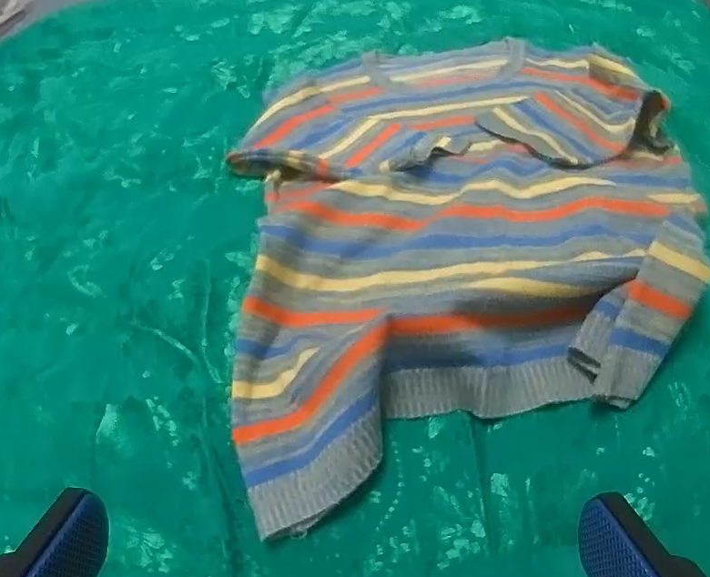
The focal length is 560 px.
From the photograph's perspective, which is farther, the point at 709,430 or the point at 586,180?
the point at 586,180

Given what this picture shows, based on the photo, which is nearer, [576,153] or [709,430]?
[709,430]

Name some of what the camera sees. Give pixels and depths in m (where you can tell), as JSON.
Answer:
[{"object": "green bedspread", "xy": [31, 241], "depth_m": 0.490}, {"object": "small striped sweater", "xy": [468, 268]}]

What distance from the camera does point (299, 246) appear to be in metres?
0.391

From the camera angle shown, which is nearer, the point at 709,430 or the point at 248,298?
the point at 709,430

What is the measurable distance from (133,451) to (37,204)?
0.344 meters

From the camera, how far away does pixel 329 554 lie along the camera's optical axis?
0.279 m

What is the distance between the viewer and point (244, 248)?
432mm

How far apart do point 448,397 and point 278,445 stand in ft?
0.332

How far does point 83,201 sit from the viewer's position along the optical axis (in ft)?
1.703

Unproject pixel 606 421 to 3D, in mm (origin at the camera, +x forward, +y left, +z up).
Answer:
(295, -145, -74)

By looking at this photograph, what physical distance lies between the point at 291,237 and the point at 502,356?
0.546ft

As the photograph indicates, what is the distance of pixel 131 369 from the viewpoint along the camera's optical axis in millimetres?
371

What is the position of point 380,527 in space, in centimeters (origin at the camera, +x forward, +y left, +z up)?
(28.3, -1.4, -12.7)

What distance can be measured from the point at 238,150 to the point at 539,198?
0.889 feet

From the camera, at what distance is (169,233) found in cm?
46.0

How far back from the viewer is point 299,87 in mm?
559

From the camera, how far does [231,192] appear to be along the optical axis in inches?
19.14
